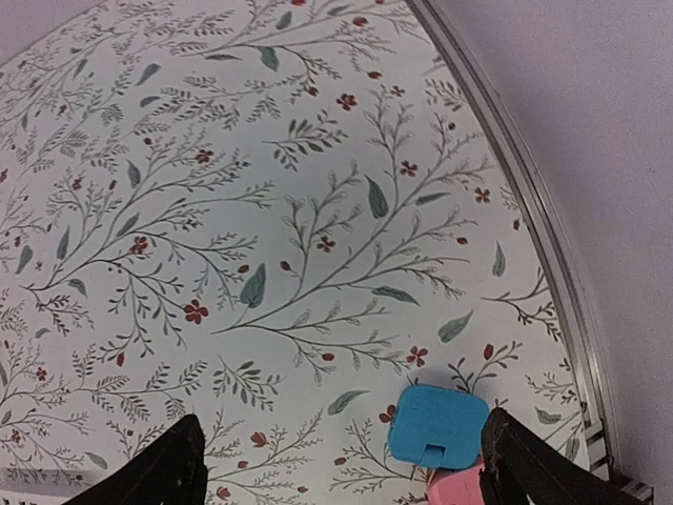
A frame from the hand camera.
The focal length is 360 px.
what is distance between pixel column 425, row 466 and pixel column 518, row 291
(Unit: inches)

5.7 inches

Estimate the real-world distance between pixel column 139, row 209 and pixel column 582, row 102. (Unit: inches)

14.7 inches

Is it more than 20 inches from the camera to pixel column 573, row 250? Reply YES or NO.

NO

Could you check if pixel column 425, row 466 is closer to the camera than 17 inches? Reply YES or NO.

YES

